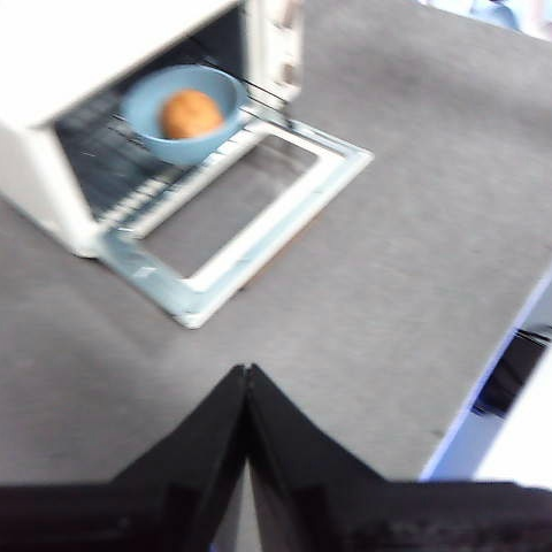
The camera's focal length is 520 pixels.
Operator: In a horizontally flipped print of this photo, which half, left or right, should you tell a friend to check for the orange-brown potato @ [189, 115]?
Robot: Right.
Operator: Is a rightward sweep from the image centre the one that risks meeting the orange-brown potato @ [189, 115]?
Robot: No.
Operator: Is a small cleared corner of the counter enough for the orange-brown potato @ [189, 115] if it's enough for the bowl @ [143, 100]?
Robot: Yes.
